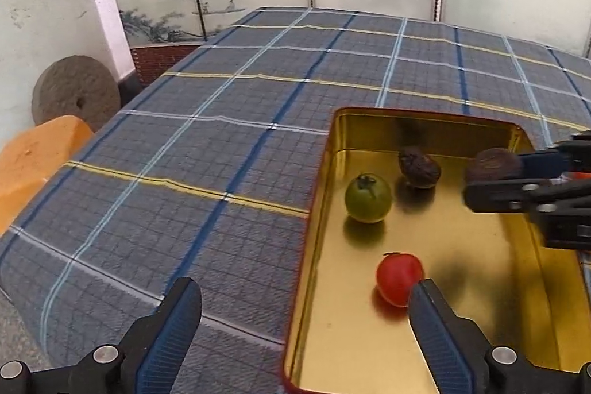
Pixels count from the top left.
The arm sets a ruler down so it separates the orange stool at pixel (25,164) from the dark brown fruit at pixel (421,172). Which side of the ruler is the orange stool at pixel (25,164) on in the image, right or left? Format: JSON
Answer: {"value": "left"}
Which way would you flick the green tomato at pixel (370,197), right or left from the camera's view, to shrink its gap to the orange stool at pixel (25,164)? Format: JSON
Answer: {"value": "left"}
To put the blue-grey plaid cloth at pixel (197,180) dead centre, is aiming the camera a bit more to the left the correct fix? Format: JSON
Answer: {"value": "yes"}
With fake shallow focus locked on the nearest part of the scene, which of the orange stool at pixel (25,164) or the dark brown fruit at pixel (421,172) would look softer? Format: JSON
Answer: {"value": "the orange stool"}
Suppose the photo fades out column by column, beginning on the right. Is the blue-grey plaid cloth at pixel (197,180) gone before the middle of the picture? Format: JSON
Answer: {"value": "no"}
